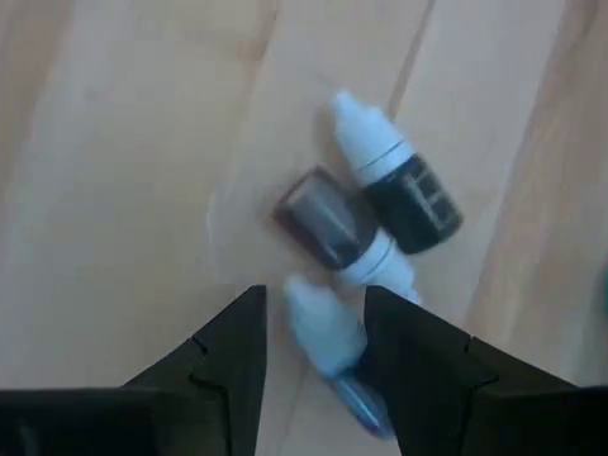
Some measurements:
Can you see whether pixel column 360, row 243 or pixel column 516, row 366 is farther from the camera?
[A] pixel column 516, row 366 [B] pixel column 360, row 243
B

Can you see whether pixel column 303, row 210 or pixel column 483, row 232 is farther from the camera?
[A] pixel column 483, row 232 [B] pixel column 303, row 210
A

Can you see whether pixel column 538, row 364 or pixel column 303, row 288 is farther from the camera?
[A] pixel column 303, row 288 [B] pixel column 538, row 364
B

depth of pixel column 109, row 91
[A] 26 millimeters [B] 43 millimeters [C] 69 millimeters [D] 111 millimeters
D

